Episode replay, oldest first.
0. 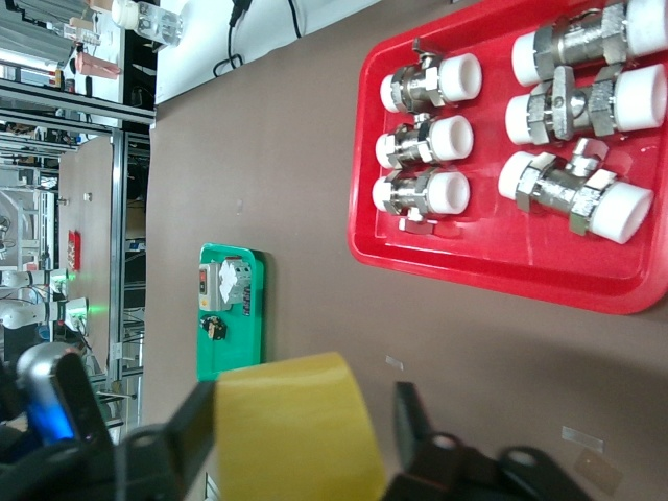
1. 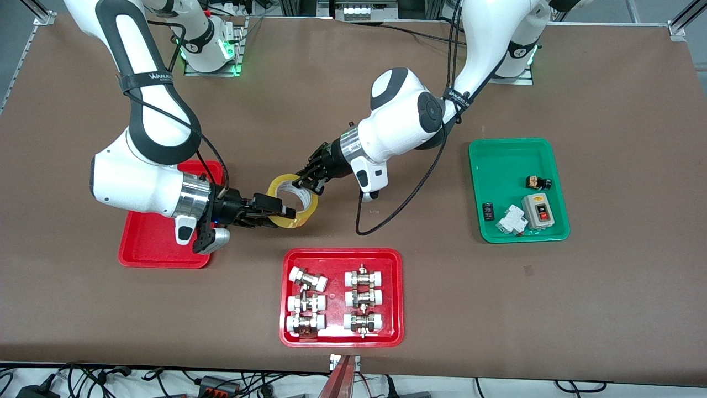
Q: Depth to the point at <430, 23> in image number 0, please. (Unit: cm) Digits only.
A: 41.5
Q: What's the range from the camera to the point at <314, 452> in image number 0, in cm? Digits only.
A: 12.4
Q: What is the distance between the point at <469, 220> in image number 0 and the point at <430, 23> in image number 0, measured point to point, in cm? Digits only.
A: 20.9
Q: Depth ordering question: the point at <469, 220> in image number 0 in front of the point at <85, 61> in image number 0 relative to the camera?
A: Yes
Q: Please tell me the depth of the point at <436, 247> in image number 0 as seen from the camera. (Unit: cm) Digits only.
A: 44.2
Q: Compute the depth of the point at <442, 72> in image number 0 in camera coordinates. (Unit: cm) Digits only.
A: 38.5
